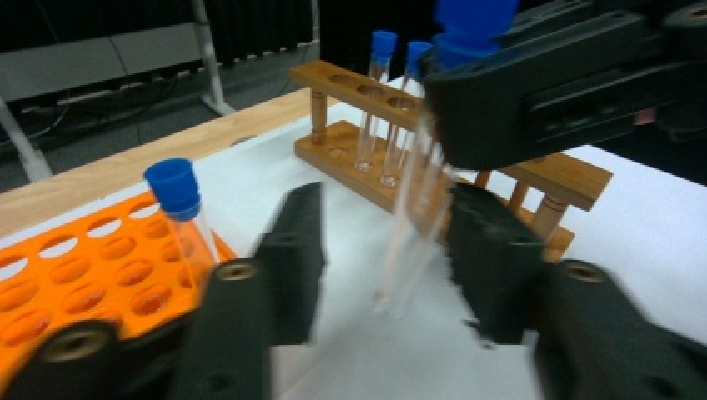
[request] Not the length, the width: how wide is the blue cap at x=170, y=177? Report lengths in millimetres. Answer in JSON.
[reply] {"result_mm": 14}
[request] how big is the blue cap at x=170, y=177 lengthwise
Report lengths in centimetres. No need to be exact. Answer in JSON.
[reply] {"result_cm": 2}
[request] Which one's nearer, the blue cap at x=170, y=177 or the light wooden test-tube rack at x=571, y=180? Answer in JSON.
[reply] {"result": "blue cap"}
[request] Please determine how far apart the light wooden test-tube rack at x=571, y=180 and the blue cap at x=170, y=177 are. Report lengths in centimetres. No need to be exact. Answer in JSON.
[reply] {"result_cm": 19}
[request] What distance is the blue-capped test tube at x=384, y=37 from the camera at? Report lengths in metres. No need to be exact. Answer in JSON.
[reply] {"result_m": 0.25}
